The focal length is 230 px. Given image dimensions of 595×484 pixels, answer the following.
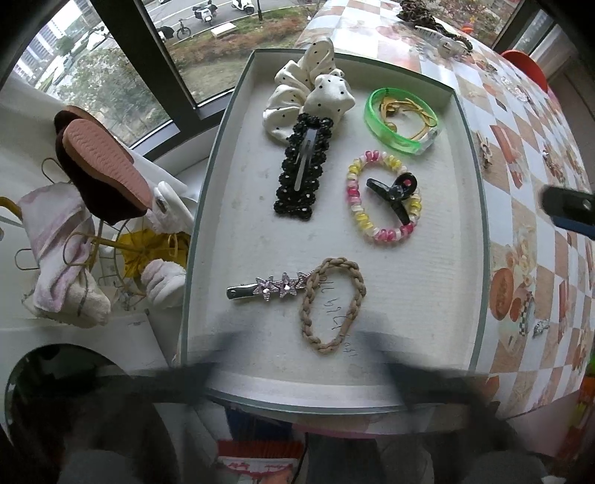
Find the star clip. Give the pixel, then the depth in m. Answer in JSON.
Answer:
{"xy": [268, 289], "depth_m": 0.151}

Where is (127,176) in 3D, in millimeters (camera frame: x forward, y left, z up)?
(285, 287, 130)

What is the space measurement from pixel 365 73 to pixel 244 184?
0.538 ft

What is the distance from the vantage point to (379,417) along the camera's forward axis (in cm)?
15.0

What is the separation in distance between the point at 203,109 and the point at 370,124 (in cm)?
69.1

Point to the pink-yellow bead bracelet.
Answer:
[357, 194]

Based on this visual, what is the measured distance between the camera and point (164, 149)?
2.050 feet

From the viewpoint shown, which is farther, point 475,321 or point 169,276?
point 169,276

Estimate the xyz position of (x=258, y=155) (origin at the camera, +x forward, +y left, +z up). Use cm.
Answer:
(17.3, 3.4, 8.1)

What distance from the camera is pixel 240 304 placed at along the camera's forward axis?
0.158 meters

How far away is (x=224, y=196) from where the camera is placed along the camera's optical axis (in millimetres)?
169

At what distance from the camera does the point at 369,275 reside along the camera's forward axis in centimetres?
16.1

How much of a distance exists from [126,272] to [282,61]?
796 millimetres

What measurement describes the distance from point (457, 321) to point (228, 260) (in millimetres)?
194

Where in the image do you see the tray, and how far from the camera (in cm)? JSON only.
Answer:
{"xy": [219, 179], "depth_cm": 15.6}

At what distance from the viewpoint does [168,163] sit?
2.289 ft

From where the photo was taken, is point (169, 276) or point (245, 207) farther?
point (169, 276)

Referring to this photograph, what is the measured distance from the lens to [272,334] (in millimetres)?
156

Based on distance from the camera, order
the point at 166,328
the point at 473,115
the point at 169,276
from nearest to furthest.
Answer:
the point at 473,115
the point at 169,276
the point at 166,328

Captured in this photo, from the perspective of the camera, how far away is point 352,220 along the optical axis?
16.5 centimetres

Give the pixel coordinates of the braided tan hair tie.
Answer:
[335,305]
